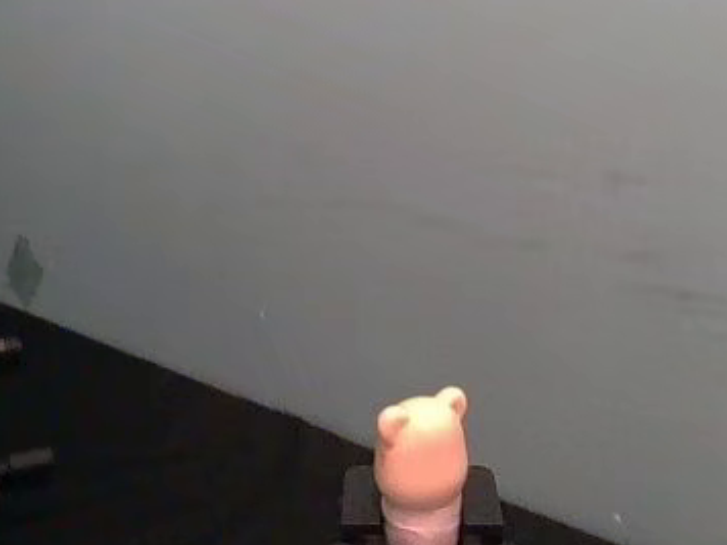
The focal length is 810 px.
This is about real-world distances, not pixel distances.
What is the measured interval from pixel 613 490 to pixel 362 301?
0.670 ft

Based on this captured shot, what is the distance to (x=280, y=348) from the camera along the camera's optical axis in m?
0.63

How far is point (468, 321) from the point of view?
516 mm

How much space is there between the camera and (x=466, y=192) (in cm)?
49.1

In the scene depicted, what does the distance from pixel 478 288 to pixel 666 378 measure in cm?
12.3

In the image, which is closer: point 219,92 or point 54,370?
point 219,92

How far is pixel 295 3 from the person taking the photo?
1.743 feet

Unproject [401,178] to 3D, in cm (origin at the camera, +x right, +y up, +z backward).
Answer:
(2.4, 6.1, -51.8)

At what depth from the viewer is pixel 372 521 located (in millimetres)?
143

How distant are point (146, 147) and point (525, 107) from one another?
34.7cm

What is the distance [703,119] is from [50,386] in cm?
55.2

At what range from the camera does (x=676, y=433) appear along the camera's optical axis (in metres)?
0.45

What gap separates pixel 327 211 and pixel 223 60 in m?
0.14

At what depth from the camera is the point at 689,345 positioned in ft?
1.41

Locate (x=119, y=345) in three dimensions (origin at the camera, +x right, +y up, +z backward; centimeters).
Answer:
(-22.9, -6.9, -76.4)

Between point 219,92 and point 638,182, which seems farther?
point 219,92

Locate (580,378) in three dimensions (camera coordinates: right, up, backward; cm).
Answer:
(12.9, -6.3, -47.7)

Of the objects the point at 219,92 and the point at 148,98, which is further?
the point at 148,98

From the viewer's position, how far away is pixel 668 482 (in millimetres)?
460

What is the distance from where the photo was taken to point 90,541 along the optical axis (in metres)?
0.49

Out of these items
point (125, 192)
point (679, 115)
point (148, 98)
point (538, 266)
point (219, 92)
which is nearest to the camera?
point (679, 115)

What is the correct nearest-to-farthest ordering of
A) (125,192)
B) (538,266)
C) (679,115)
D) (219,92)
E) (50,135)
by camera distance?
(679,115)
(538,266)
(219,92)
(125,192)
(50,135)

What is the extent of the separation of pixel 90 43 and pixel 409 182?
1.092ft
